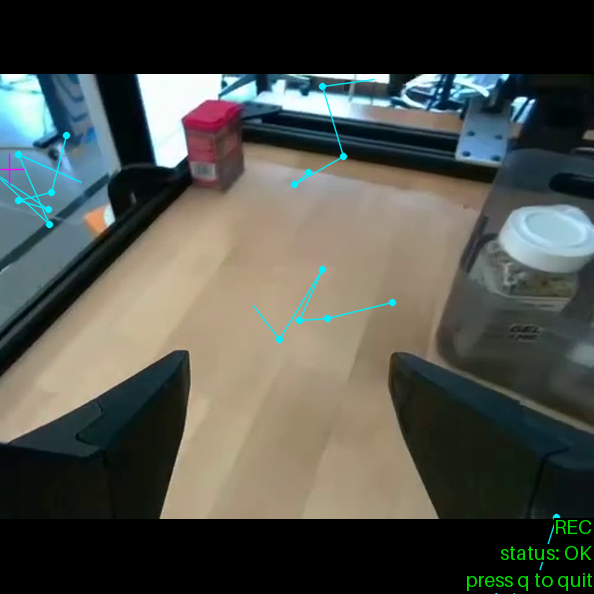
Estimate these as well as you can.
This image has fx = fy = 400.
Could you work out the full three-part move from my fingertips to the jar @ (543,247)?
151 mm right, 10 mm up, 112 mm forward

